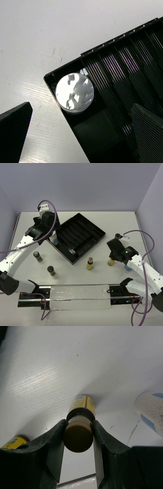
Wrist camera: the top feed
> How far forward must the end effector still travel before its fingertips draw level with the white-lidded bottle seen at (74, 92)? Roughly is fine. Answer in a sentence.
Only counting the approach direction, the white-lidded bottle seen at (74, 92) is forward of the fingertip plane by 8 cm.
> How far are the fingers' ends from the black tray seen at (158, 65)? Roughly is fine. Answer in a sentence.
The distance separating the black tray seen at (158, 65) from the fingertips is 34 cm.
> Looking at the image, does the white-lidded bottle seen at (74, 92) sit to the right of the end effector?
No.
